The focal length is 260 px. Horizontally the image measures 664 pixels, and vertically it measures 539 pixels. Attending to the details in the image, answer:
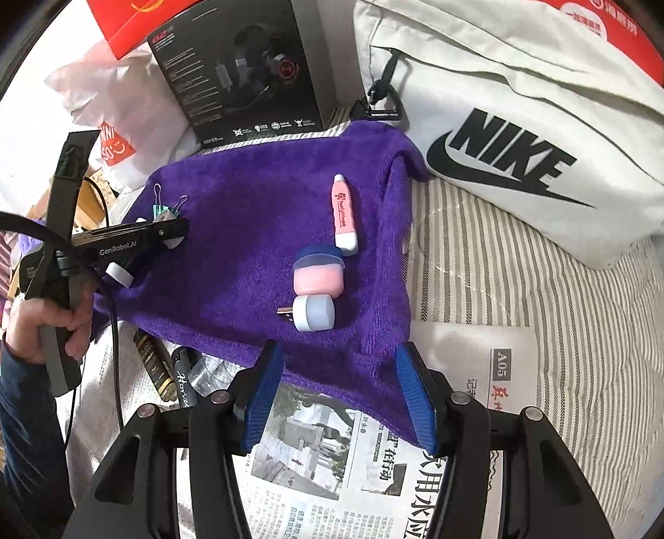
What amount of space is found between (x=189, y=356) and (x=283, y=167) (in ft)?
0.665

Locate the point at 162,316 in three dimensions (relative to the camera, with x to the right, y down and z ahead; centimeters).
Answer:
(-15.9, 4.1, 20.3)

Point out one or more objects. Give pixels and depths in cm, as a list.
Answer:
- newspaper [335,480]: 12.0 cm
- striped bedding [505,280]: 16.5 cm

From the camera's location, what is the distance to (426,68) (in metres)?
0.146

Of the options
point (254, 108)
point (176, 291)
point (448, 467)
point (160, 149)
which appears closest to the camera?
point (448, 467)

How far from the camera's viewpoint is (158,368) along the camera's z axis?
16.9cm

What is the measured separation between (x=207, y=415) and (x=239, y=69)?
350mm

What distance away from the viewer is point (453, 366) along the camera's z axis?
0.139 meters

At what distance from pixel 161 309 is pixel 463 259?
0.874ft

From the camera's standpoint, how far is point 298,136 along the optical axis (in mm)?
319

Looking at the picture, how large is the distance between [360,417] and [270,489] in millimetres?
80

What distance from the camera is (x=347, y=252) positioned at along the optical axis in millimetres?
189

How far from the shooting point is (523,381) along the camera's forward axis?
0.118m

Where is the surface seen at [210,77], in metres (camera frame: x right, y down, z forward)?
(-0.162, -0.255, 0.247)

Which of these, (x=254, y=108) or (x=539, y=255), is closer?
(x=539, y=255)

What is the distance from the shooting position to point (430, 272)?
0.181 meters

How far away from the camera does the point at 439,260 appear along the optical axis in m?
0.185

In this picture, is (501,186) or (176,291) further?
(176,291)
